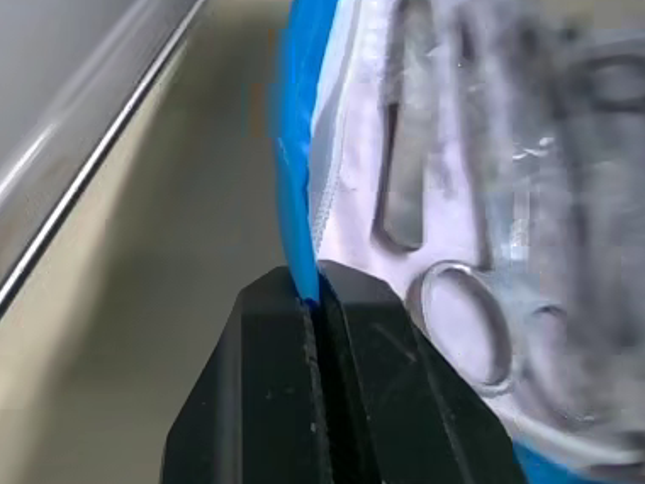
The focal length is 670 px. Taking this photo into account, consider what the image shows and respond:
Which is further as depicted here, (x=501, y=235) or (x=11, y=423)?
(x=501, y=235)

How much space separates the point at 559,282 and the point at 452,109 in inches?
1.80

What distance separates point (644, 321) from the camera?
5.89 inches

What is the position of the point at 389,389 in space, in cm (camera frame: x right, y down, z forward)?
(0.6, 1.4, 6.7)

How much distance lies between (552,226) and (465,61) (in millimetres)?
46

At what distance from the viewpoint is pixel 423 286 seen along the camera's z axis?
0.13 m

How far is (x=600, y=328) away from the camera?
14.8 cm

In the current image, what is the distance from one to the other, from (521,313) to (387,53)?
63 mm

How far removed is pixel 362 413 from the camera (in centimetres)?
6.4

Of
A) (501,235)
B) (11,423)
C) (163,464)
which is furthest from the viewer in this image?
(501,235)

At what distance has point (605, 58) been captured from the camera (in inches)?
8.03

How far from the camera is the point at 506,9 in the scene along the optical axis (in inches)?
7.84

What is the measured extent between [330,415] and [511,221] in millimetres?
96

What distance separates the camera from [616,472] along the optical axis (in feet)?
0.41

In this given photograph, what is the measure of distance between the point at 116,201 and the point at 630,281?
0.12 metres

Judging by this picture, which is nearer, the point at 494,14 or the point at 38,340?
the point at 38,340

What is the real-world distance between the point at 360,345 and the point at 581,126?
137 mm

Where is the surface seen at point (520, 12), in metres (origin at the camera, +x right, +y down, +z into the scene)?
(0.058, -0.068, 0.203)

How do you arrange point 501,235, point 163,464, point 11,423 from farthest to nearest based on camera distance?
point 501,235 > point 11,423 > point 163,464

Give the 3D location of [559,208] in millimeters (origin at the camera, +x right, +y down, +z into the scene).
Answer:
(56, -8, 166)

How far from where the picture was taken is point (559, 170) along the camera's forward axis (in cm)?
17.4

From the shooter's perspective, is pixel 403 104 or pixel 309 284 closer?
pixel 309 284

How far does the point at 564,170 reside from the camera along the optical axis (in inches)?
6.85
